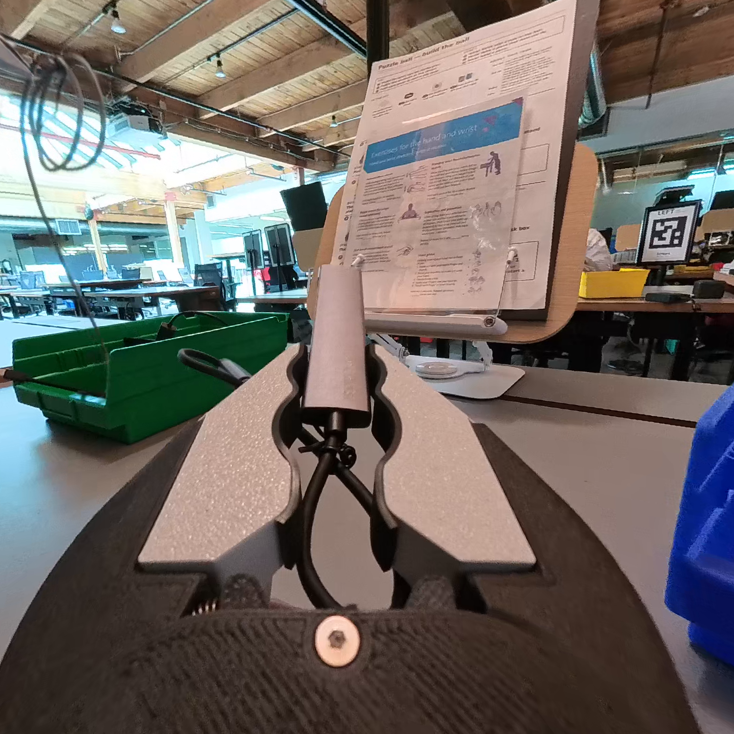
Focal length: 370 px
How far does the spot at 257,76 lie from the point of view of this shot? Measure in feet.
16.5 ft
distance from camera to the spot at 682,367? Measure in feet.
5.5 ft
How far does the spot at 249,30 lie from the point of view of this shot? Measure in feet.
13.8 ft
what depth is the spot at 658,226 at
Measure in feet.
7.2 ft
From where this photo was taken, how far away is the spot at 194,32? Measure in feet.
12.7 ft
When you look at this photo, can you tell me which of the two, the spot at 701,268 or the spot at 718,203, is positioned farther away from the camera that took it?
the spot at 718,203
